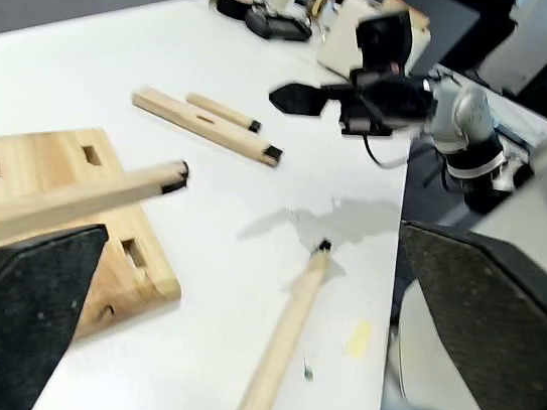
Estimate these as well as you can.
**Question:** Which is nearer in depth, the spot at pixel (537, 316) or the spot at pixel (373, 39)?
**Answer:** The spot at pixel (537, 316)

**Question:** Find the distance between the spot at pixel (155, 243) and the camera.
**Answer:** About 28.4 centimetres

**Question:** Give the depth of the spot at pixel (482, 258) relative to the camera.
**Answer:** About 6.4 centimetres

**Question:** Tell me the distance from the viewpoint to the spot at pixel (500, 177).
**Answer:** About 38.1 centimetres

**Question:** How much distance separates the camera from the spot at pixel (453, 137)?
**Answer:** About 36.7 centimetres

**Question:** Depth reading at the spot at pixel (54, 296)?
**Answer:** About 7.3 centimetres

